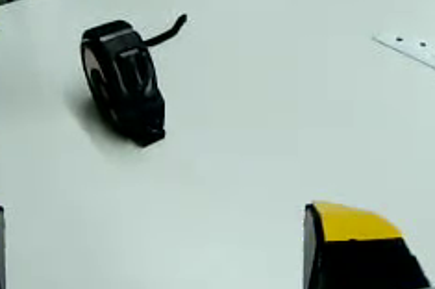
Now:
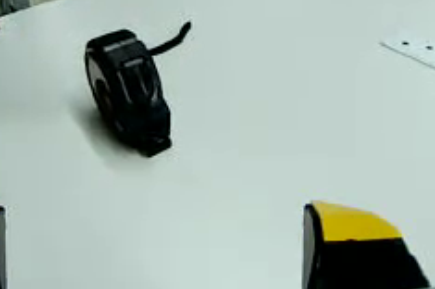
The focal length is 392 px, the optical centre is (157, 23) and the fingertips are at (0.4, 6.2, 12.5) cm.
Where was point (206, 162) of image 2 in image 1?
[201, 156]
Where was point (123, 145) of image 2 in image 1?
[118, 135]
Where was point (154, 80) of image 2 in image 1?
[149, 70]
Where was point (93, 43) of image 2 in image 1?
[89, 33]
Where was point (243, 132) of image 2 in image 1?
[236, 124]
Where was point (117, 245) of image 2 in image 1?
[111, 236]
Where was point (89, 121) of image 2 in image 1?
[85, 111]
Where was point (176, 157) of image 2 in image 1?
[170, 149]
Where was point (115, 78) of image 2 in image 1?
[111, 68]
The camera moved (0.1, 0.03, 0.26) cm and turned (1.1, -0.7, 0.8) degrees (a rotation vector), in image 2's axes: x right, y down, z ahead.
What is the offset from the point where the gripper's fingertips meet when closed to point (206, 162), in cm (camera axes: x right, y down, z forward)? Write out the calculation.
Match in image 1: (201, 156)
Lens distortion: small
With the camera's turn undone = (201, 156) rotated by (-1.1, 0.7, -0.8) degrees = (208, 164)
Disparity in x = 208 - 206 = 2 px, too small to triangulate
Depth ≈ 30.8 cm
Right of the camera ≈ 4.0 cm
Down from the camera ≈ 11.4 cm
Offset = (right, down, depth) - fingertips = (4.0, 11.4, 30.8) - (0.4, 6.2, 12.5) = (3.6, 5.2, 18.3) cm
Between the fingers? no
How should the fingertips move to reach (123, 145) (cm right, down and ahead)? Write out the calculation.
Match in image 1: (118, 135)
Lens distortion: small
With the camera's turn undone = (118, 135) rotated by (-1.1, 0.7, -0.8) degrees = (124, 144)
Disparity in x = 124 - 123 = 1 px, too small to triangulate
Depth ≈ 33.6 cm
Right of the camera ≈ -3.1 cm
Down from the camera ≈ 10.8 cm
Offset = (right, down, depth) - fingertips = (-3.1, 10.8, 33.6) - (0.4, 6.2, 12.5) = (-3.5, 4.6, 21.1) cm
Between the fingers? no
